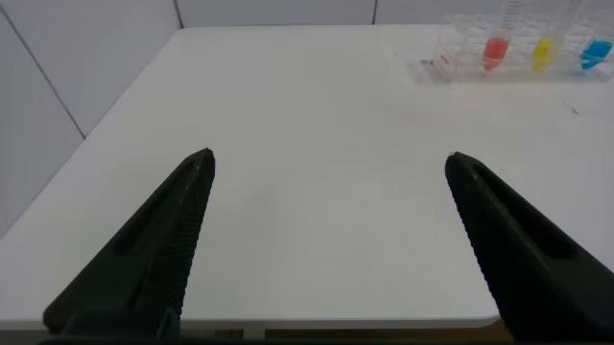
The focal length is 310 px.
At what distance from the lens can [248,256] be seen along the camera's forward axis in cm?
24.8

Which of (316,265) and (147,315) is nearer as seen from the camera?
(147,315)

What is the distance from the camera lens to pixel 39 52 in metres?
0.300

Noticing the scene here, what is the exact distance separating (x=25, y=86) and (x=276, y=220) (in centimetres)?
26.5

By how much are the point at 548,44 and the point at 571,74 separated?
6.8 centimetres

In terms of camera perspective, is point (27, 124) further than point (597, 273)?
Yes

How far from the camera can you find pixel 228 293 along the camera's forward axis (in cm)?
22.5

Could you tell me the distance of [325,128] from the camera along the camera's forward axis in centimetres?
36.8

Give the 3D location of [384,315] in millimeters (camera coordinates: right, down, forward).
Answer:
(58, 100, 213)

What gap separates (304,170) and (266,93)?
0.532 feet

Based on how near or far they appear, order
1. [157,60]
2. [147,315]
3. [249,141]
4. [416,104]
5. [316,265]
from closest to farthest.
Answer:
[147,315]
[316,265]
[249,141]
[416,104]
[157,60]

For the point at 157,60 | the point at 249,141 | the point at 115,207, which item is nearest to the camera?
the point at 115,207

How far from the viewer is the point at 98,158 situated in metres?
0.334

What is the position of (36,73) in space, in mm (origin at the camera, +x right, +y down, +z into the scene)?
(-255, -95, 296)

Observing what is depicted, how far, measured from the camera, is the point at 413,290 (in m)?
0.226

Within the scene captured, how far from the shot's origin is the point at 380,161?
0.326 metres

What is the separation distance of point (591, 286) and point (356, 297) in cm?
17.4

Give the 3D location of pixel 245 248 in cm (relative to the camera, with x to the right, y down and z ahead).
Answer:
(-4.6, 6.3, 25.3)

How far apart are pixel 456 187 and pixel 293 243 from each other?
0.169 m

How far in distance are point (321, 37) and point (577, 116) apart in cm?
40.2

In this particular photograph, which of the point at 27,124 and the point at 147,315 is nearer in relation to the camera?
the point at 147,315

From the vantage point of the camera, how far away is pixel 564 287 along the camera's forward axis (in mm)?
64

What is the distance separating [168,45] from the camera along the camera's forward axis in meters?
0.553
